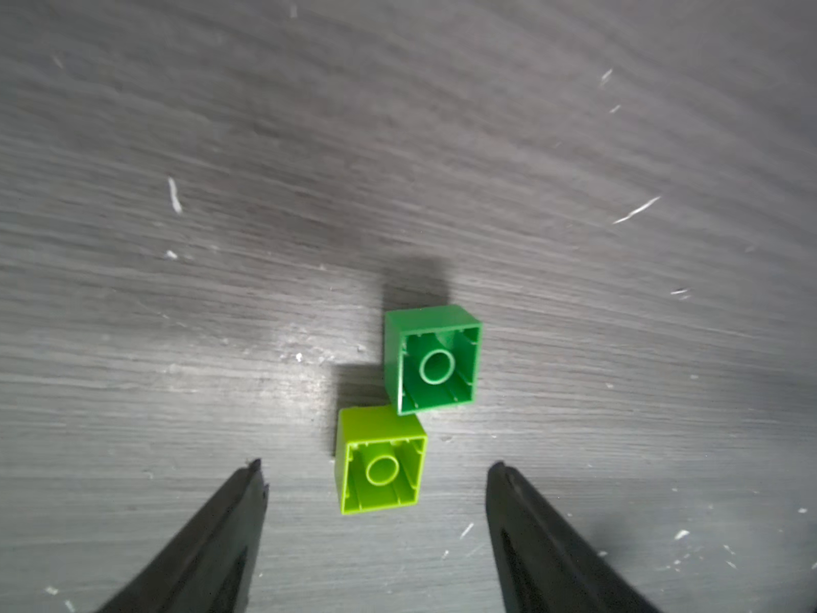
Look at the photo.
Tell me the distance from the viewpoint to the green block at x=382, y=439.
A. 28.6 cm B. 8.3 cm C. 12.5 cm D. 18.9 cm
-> C.
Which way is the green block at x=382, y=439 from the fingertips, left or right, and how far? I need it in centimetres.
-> Right: 0.5 cm.
